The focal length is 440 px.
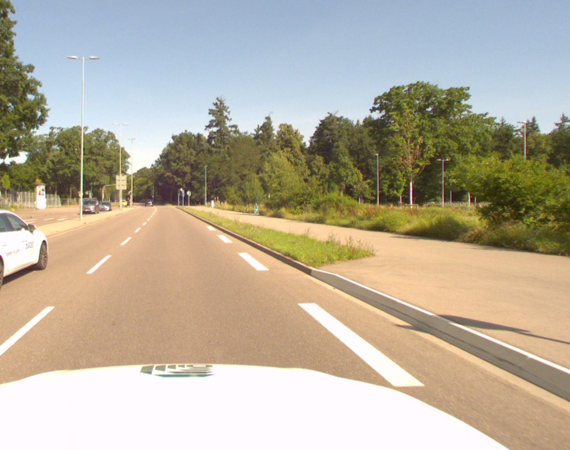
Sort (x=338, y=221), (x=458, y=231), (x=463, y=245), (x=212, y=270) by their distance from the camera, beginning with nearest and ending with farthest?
(x=212, y=270) < (x=463, y=245) < (x=458, y=231) < (x=338, y=221)

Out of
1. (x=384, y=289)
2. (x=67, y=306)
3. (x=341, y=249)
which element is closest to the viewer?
(x=67, y=306)

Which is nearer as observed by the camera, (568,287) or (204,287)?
(204,287)

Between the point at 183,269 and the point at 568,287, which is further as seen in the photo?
the point at 183,269

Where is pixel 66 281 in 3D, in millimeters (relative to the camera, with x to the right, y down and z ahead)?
(-4121, 1088, 7692)

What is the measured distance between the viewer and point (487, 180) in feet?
53.7

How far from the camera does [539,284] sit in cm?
818

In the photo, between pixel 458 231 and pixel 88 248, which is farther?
pixel 458 231

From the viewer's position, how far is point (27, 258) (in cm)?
806

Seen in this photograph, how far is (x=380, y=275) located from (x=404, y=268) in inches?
48.7

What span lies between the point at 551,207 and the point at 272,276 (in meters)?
11.1

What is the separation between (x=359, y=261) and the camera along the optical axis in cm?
1051

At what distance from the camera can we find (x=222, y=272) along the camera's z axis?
926 centimetres

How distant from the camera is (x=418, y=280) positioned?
26.5 feet

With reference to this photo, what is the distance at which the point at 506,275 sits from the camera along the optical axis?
9126 millimetres

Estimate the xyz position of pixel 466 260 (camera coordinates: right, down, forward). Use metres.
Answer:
(3.76, 0.74, 11.25)

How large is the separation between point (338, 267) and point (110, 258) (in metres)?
5.68

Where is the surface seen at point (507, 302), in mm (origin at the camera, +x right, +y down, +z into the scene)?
(2683, 946, 6700)

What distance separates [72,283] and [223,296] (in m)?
3.01

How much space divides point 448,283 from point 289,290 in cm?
246

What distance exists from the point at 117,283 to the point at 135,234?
39.2ft

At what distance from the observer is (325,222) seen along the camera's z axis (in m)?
27.2

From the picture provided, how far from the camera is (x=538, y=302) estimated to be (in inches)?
267
